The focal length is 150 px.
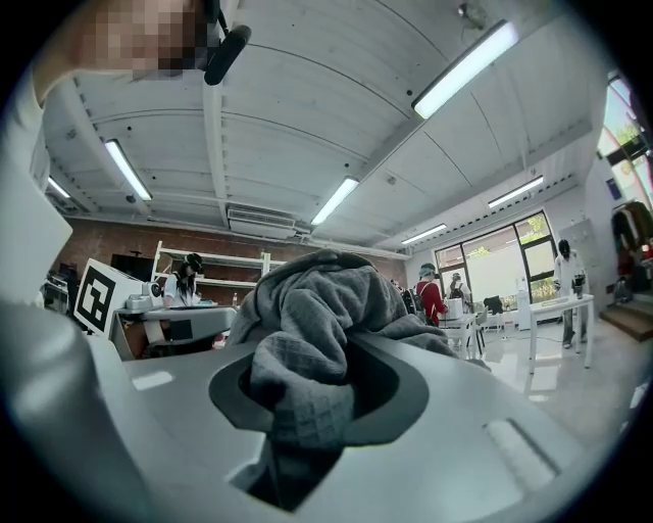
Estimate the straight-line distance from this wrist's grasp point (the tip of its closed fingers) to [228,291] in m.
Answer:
3.410

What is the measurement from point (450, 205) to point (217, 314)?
11.815ft

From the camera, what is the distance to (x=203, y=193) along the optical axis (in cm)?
224.1

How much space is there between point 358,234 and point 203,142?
382.0 cm

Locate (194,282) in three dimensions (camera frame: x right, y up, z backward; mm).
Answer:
(-1007, -203, -994)

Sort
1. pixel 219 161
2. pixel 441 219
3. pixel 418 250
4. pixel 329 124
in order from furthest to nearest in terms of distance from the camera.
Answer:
pixel 418 250, pixel 441 219, pixel 219 161, pixel 329 124

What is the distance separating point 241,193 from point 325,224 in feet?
6.388

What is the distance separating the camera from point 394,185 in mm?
2309

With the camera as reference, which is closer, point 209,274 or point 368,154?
point 368,154

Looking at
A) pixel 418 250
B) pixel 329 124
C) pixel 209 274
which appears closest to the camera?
pixel 329 124

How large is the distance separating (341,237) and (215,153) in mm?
3554

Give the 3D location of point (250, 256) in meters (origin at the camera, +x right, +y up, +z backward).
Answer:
(-1.614, -0.008, -3.239)

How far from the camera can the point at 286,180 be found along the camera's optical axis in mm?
2194

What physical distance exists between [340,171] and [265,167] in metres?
1.058

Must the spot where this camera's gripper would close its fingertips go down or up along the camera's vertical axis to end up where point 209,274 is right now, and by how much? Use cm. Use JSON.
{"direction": "down", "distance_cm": 31.4}

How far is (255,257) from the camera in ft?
10.760

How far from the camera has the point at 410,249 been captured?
513.7cm

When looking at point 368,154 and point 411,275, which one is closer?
point 368,154

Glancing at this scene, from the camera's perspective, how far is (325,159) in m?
1.855

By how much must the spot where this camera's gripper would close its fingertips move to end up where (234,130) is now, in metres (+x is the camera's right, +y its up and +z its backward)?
(-0.998, 1.479, -1.199)

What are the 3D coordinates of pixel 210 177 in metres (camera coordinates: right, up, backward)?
(-1.747, 1.231, -1.929)

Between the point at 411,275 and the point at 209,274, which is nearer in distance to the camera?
the point at 209,274

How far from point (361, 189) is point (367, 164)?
0.605m

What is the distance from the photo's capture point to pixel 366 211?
10.267 ft

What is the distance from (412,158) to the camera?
1744 millimetres

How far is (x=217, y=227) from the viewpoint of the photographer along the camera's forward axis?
9.661ft

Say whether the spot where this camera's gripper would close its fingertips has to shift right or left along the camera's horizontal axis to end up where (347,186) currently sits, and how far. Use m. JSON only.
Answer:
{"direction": "right", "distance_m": 0.312}
